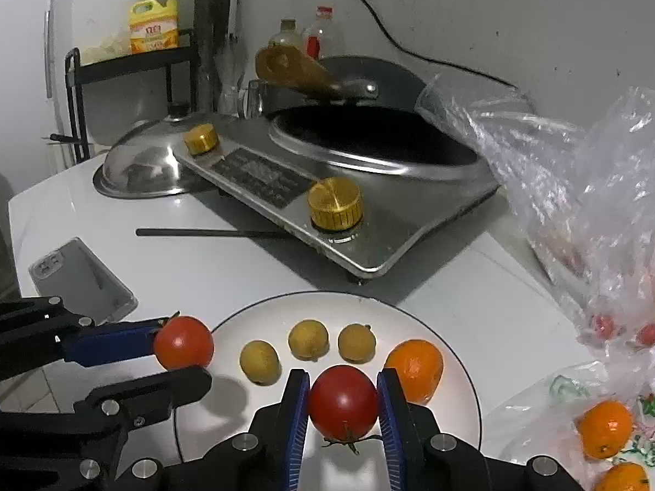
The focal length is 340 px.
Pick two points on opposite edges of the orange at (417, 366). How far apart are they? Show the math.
Real span ~ 3.8 cm
Endpoints: (400, 342), (435, 392)
Span in pixels = sqrt((435 - 400)**2 + (392 - 342)**2) = 61 px
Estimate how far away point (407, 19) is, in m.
0.498
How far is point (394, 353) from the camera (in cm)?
20.2
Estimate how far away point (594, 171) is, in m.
0.229
